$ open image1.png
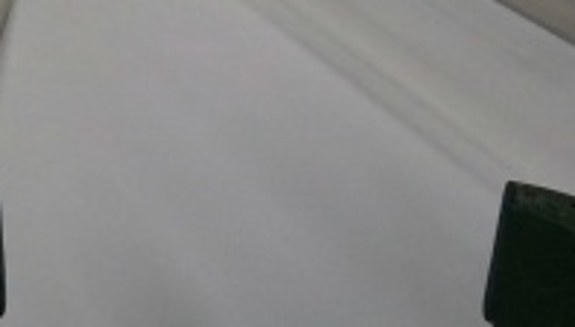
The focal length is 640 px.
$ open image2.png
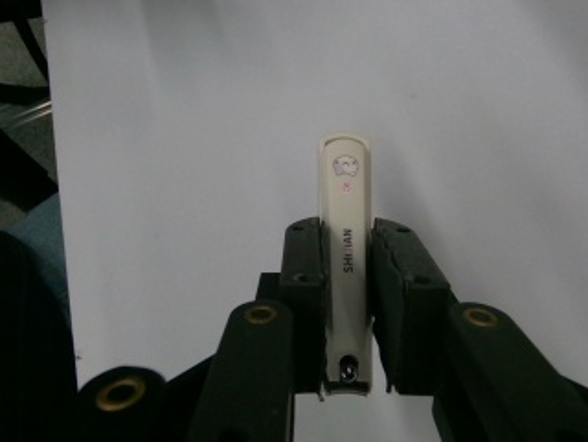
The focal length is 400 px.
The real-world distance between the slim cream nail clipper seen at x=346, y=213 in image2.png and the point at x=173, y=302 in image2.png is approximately 104 mm.
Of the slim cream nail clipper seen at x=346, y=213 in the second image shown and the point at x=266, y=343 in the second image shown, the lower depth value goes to the point at x=266, y=343 in the second image shown.
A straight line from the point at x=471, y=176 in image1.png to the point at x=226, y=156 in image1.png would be 68 mm long.
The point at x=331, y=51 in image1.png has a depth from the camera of 214 mm.
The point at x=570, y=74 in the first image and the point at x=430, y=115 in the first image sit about 45 mm from each other.
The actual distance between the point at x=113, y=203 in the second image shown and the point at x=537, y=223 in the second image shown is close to 182 mm.
